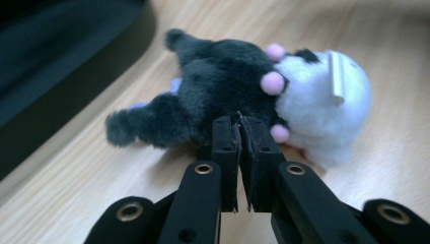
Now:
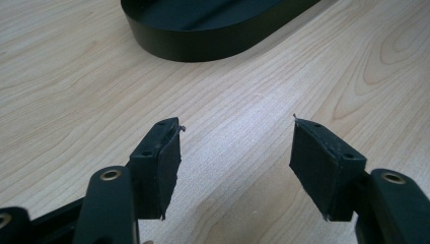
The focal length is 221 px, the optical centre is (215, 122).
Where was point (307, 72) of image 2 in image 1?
out of view
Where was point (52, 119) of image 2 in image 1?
out of view
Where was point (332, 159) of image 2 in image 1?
on the gripper
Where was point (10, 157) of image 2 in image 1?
out of view
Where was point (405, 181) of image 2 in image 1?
on the gripper
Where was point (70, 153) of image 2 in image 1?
out of view
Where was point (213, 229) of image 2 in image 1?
out of view
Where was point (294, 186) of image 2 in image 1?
out of view
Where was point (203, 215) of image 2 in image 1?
out of view
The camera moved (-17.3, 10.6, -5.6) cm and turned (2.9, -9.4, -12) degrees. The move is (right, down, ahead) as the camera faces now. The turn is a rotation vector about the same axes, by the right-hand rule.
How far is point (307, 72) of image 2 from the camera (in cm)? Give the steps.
Match in image 1: out of view, so can't triangulate
Depth: about 17.8 cm
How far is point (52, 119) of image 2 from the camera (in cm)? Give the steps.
Match in image 1: out of view, so can't triangulate
Depth: about 17.0 cm
